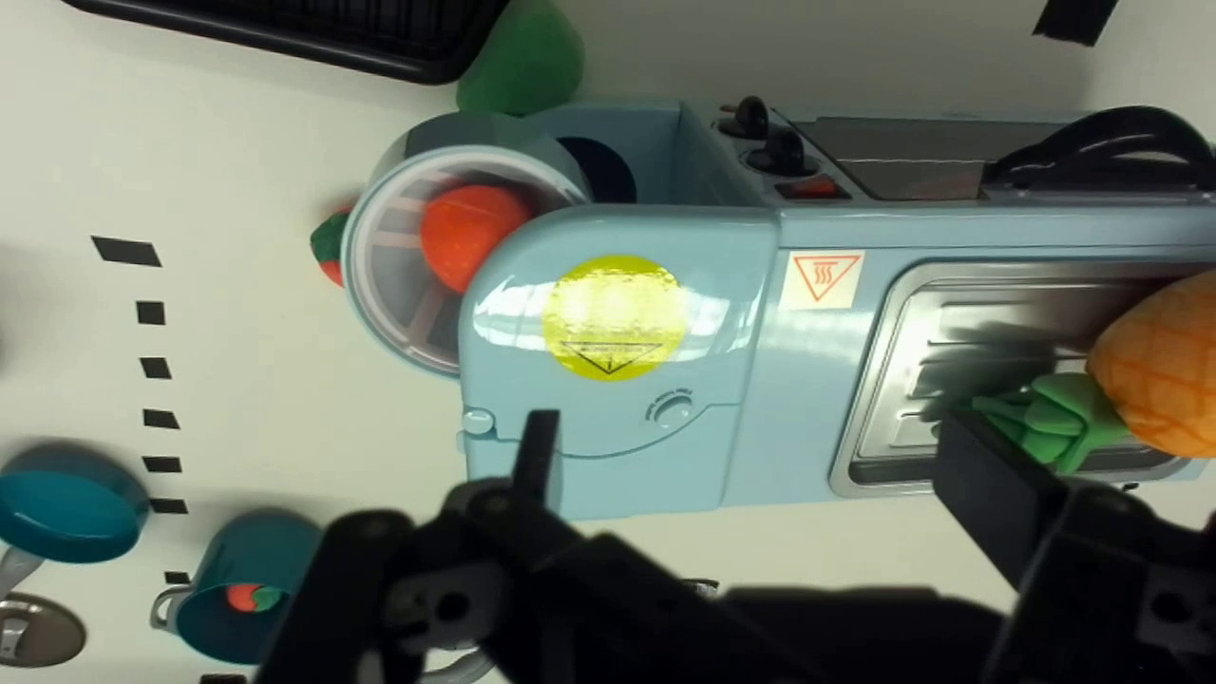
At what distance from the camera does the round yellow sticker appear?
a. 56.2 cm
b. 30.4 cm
b

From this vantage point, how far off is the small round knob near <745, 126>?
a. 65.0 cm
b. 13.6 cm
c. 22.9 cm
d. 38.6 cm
d

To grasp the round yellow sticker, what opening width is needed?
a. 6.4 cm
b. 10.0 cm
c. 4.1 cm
a

